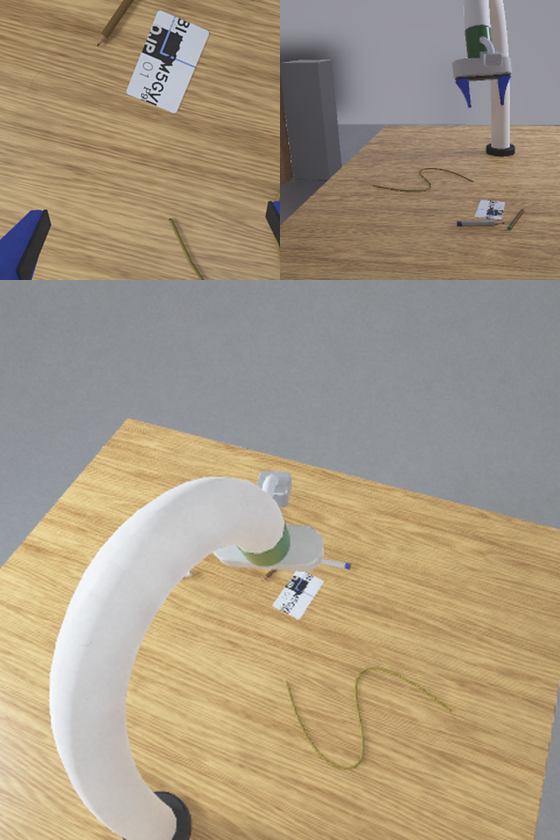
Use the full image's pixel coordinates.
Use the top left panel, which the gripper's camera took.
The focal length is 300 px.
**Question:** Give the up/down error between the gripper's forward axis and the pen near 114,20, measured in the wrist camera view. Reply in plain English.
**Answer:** You need 3.1 cm up.

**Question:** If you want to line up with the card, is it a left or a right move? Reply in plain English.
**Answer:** It's right for the card.

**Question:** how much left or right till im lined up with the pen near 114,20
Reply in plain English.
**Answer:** Approximately 3.6 cm left.

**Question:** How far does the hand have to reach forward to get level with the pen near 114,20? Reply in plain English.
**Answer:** 22.9 cm.

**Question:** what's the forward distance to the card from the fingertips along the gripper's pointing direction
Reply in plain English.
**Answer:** The card: 22.1 cm.

